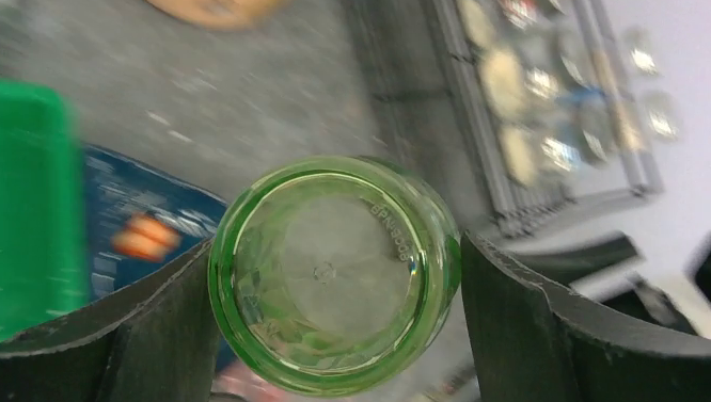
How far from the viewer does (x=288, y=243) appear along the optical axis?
12.2 cm

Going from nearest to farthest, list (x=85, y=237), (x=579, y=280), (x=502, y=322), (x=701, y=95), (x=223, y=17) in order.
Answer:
1. (x=502, y=322)
2. (x=579, y=280)
3. (x=85, y=237)
4. (x=223, y=17)
5. (x=701, y=95)

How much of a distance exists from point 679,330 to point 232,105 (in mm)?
422

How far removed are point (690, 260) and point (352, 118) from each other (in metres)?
0.497

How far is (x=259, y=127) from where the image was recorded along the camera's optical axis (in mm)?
493

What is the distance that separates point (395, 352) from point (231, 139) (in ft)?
1.281

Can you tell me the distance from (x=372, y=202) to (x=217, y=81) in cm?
39.8

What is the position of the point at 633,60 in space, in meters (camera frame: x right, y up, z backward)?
(0.309, 0.157, -0.505)

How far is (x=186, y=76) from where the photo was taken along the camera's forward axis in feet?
1.466

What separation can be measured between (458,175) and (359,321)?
2.006 ft

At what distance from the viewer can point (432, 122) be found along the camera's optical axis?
68.9cm

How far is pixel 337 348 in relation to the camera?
11.8 cm

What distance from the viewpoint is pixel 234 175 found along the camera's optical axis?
46.1 cm

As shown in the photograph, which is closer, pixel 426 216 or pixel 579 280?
pixel 426 216

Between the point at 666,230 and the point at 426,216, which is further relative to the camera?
the point at 666,230

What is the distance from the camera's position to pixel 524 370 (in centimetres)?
9.5

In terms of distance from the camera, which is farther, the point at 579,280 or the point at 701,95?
the point at 701,95

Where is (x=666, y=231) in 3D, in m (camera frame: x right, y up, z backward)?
(0.434, -0.043, -0.641)

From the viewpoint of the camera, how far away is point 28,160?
1.128 ft

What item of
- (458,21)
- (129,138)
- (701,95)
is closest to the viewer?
(129,138)

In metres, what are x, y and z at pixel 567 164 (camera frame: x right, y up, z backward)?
(0.231, 0.040, -0.500)

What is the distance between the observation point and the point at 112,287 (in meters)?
0.355

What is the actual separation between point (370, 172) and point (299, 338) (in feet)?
0.152
